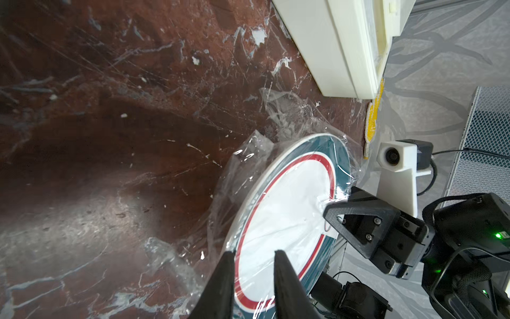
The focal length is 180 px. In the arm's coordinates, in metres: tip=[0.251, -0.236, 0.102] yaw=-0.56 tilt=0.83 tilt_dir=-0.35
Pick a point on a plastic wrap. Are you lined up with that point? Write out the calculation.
Plastic wrap: at (284, 206)
Where the gripper would land if it went straight down: (177, 198)
Error right in the picture ≈ 0.065 m
Error up in the picture ≈ -0.010 m
Picture right, in the arm's axes = (cos(yaw), sin(yaw)) = (cos(-0.56), sin(-0.56)) = (0.847, -0.531)
Picture up, in the arm's axes = (-sin(yaw), cos(yaw)) = (0.531, 0.847)
Move = error right * picture right + error up * picture up = 0.065 * (0.847, -0.531) + (-0.010) * (0.531, 0.847) = (0.050, -0.043) m
Target = tip + move = (0.251, -0.236) + (0.050, -0.043) = (0.301, -0.279) m
Length of the move = sqrt(0.050^2 + (-0.043)^2) = 0.066 m
Lined up (within 0.02 m)? 0.066 >= 0.02, so no
